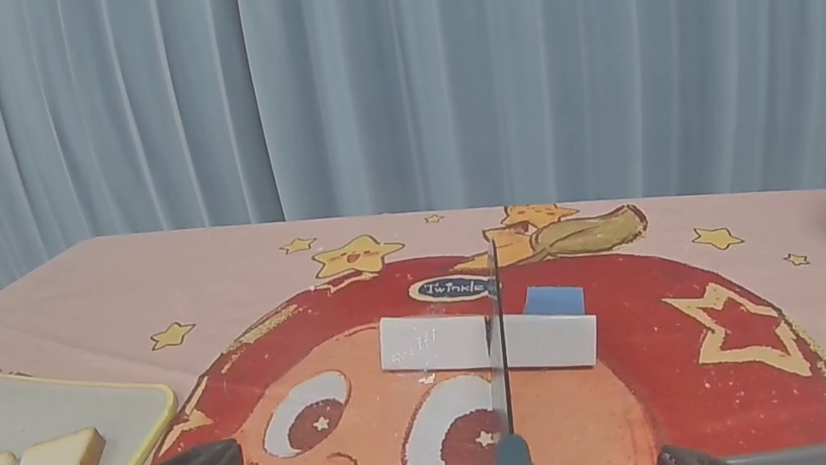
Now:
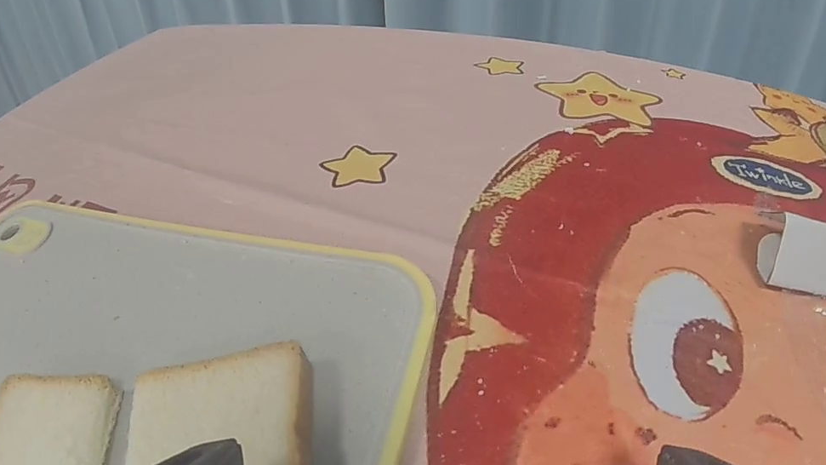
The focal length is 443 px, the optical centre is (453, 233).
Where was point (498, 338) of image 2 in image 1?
[200, 422]
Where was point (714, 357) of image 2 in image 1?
[320, 420]
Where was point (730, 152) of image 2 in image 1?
[433, 275]
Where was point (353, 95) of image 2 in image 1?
[188, 286]
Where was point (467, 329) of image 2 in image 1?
[187, 419]
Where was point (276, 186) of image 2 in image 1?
[122, 353]
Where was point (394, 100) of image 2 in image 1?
[211, 286]
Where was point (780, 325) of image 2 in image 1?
[381, 395]
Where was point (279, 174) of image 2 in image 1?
[126, 345]
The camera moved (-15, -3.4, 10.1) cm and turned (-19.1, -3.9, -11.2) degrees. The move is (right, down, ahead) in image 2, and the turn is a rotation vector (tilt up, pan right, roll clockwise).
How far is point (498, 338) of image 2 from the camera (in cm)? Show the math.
Match in image 1: (200, 422)
Lens distortion: too large to triangulate
Estimated depth ≈ 14.1 cm
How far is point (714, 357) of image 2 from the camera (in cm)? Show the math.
Match in image 1: (320, 420)
Lens distortion: too large to triangulate
Estimated depth ≈ 13.2 cm
